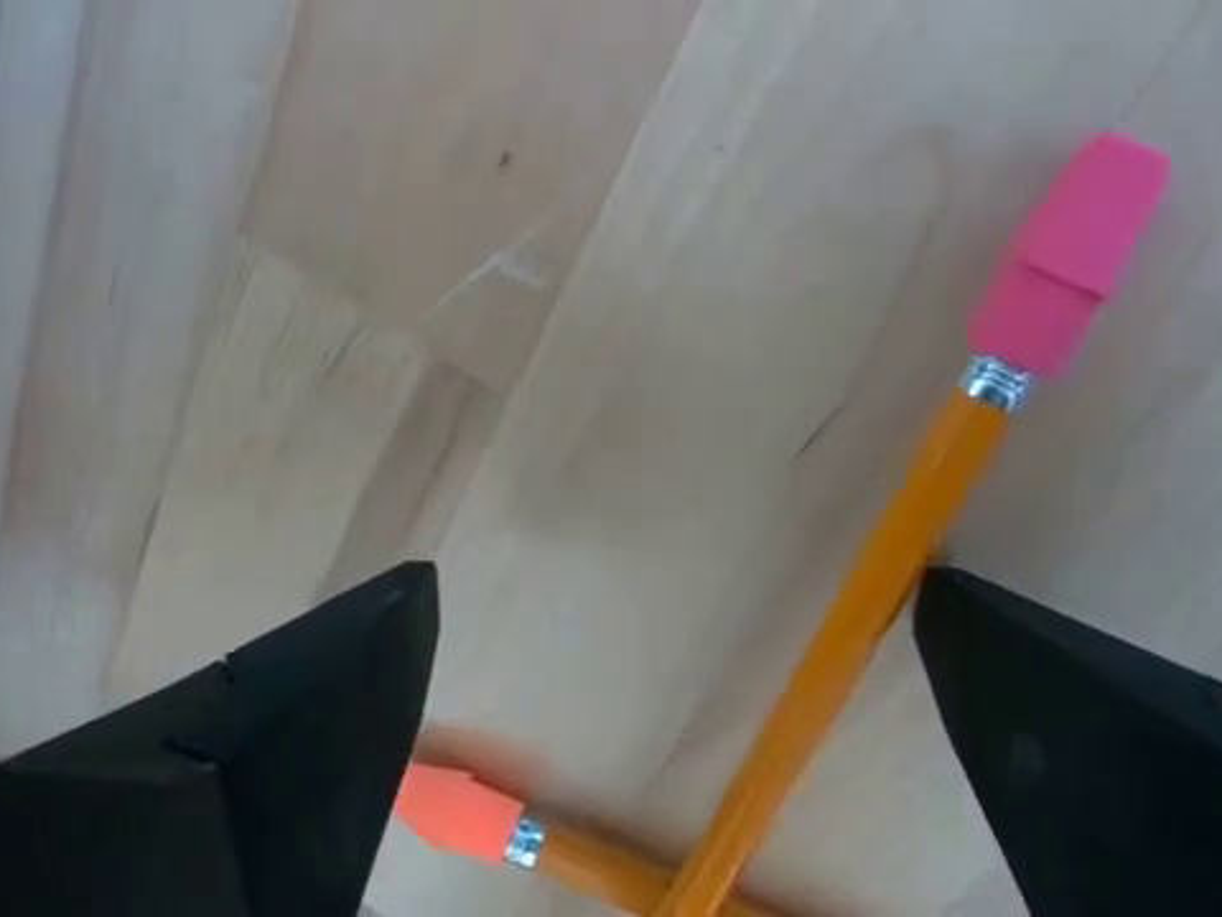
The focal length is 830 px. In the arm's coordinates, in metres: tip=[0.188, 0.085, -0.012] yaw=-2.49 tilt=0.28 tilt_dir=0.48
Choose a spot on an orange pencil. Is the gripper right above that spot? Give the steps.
Orange pencil: pixel (1055, 281)
Spot straight below the gripper: (692, 591)
Offset right in the image ~ 0.038 m
Offset up in the image ~ 0.044 m
Image right, in the arm's axes = (cos(yaw), sin(yaw)) = (cos(-2.49), sin(-2.49)) = (-0.795, -0.606)
Image up, in the arm's axes = (-sin(yaw), cos(yaw)) = (0.606, -0.795)
Move = offset right * image right + offset up * image up = 0.038 * (-0.795, -0.606) + 0.044 * (0.606, -0.795) = (-0.004, -0.058) m
Target = tip + move = (0.188, 0.085) + (-0.004, -0.058) = (0.184, 0.027) m
Distance to move = sqrt((-0.004)**2 + (-0.058)**2) = 0.058 m
Lined up (within 0.02 m)? 0.058 >= 0.02, so no
